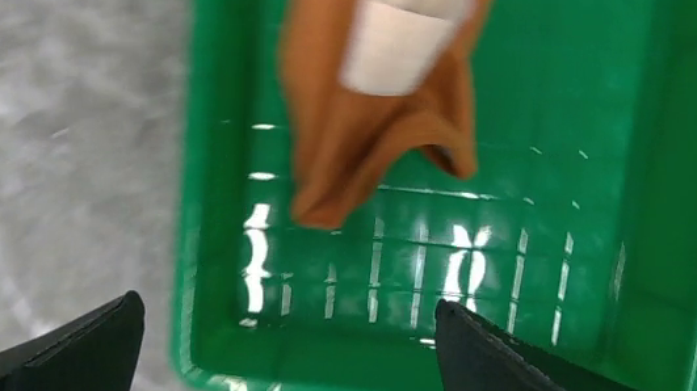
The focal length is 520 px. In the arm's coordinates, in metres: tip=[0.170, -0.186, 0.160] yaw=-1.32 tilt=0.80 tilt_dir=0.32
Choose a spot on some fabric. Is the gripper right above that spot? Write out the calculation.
Fabric: at (352, 133)
Going straight down, the gripper lands at: (318, 259)
Gap right in the picture ≈ 0.018 m
Gap up in the picture ≈ 0.062 m
Picture right, in the arm's axes = (cos(yaw), sin(yaw)) = (cos(-1.32), sin(-1.32)) = (0.248, -0.969)
Picture up, in the arm's axes = (-sin(yaw), cos(yaw)) = (0.969, 0.248)
Move = gap right × picture right + gap up × picture up = 0.018 × (0.248, -0.969) + 0.062 × (0.969, 0.248) = (0.065, -0.002) m
Goal = tip + move = (0.170, -0.186) + (0.065, -0.002) = (0.235, -0.188) m
Distance to move = √(0.065² + (-0.002)²) = 0.065 m
Lined up (within 0.02 m)? 0.065 ≥ 0.02, so no
